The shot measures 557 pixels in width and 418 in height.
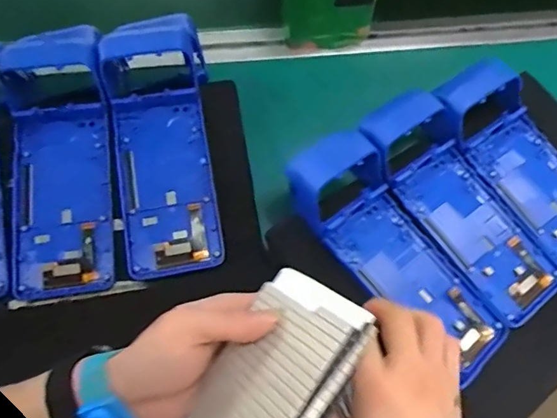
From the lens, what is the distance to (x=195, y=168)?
0.46 meters

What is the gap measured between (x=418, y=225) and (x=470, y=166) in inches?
3.42

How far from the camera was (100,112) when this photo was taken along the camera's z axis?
0.47m

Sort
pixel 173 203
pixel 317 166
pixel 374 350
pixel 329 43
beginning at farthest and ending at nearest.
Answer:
pixel 329 43
pixel 173 203
pixel 317 166
pixel 374 350

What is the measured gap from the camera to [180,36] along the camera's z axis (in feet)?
1.56

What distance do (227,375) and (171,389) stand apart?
0.117ft

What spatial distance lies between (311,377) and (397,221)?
0.21 m

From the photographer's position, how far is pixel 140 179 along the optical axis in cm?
46.4

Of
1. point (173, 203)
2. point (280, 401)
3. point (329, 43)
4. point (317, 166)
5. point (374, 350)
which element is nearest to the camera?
point (280, 401)

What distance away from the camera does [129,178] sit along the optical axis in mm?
464

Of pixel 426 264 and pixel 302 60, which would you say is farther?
pixel 302 60

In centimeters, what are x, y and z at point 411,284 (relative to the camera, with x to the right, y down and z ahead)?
(11.4, 6.4, 42.7)

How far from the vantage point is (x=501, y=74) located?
47.6 cm

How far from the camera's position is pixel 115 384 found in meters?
0.32

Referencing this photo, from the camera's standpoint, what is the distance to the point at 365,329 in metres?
0.28

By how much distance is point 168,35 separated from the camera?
1.534 feet

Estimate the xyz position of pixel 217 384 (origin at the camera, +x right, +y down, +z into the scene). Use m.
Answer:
(-0.038, 0.111, 0.322)

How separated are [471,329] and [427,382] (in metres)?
0.12

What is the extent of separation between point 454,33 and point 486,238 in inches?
9.89

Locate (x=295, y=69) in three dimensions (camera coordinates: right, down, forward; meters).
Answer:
(0.020, -0.158, 0.571)

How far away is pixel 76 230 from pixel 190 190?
0.331ft

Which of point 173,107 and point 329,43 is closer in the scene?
point 173,107

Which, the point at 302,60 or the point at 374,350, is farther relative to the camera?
the point at 302,60
